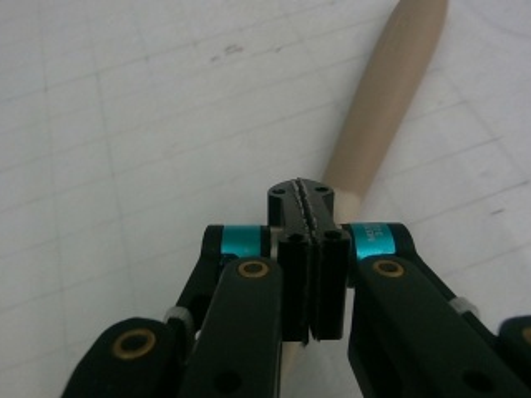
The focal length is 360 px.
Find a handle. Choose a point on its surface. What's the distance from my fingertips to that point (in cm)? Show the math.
Where the fingertips would meet: pixel (289, 219), depth ≈ 11.2 cm
Handle: pixel (390, 92), depth ≈ 13.9 cm
Ahead = object depth − fingertip depth = 13.9 − 11.2 = 2.7 cm
Right of the fingertips ≈ 4.2 cm
Down from the fingertips ≈ -4.8 cm
Distance = √(ahead² + right² + down²) = √(2.7² + 4.2² + (-4.8)²) = 6.9 cm
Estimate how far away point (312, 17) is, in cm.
17.3
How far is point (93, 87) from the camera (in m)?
0.164
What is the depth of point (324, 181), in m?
0.117
